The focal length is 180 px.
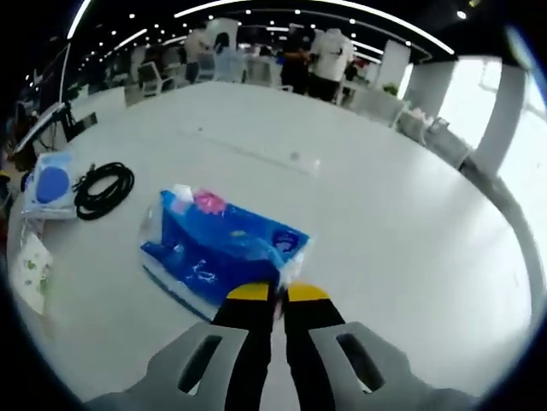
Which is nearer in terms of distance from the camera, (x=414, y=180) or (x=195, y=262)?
(x=195, y=262)

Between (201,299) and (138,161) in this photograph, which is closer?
(201,299)

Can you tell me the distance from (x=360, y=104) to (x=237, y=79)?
78.31 inches

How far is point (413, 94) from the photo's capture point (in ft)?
10.48

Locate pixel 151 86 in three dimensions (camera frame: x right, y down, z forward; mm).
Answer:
(-1714, -1585, 1647)

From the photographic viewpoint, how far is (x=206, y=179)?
8.87 inches

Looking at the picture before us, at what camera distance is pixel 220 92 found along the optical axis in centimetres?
61.1

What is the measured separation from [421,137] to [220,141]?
267.2 centimetres

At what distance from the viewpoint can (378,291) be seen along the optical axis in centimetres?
14.5

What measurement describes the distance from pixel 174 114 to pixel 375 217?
520mm

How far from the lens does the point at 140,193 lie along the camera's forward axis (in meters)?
0.19

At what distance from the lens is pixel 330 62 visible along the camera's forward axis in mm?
1646

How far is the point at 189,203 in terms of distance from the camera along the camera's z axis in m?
0.14

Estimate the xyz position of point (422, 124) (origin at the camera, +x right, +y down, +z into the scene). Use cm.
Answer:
(215.3, -114.5, 185.0)

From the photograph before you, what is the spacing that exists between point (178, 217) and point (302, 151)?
0.811 feet

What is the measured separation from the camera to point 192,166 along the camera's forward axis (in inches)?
9.49

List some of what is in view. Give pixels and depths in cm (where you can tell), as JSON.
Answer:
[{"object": "white table", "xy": [385, 223], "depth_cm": 21.6}, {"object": "blue-and-white packet", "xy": [49, 185]}, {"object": "coiled black cable", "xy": [102, 189]}, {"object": "blue tissue pack", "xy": [224, 249], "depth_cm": 11.4}]

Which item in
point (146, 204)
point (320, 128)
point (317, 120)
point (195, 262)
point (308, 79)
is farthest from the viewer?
point (308, 79)
